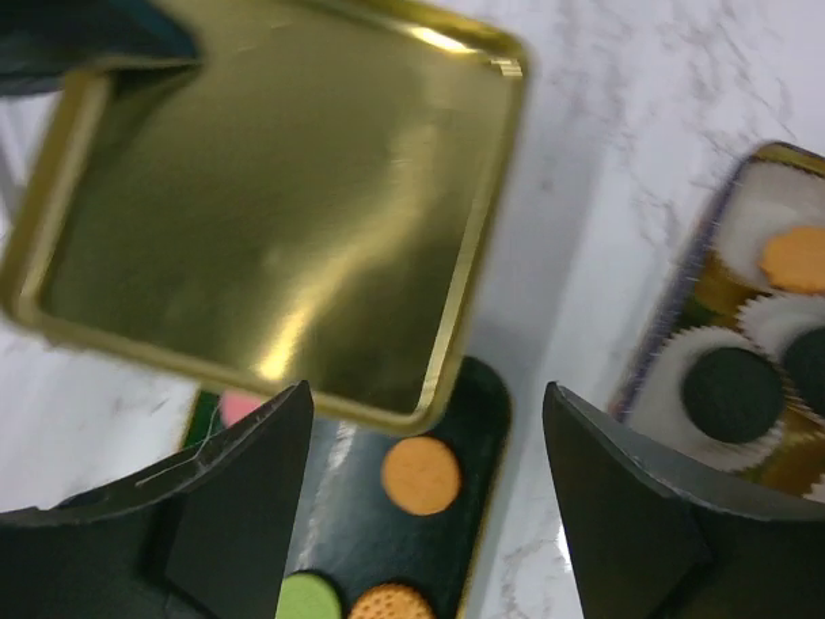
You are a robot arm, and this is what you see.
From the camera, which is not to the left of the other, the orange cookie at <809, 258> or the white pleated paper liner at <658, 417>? the orange cookie
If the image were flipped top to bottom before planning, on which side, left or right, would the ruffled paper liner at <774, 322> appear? right
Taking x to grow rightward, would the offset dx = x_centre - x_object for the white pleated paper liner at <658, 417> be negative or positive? negative
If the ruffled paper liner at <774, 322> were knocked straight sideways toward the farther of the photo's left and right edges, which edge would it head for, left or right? left
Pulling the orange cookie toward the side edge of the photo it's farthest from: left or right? left
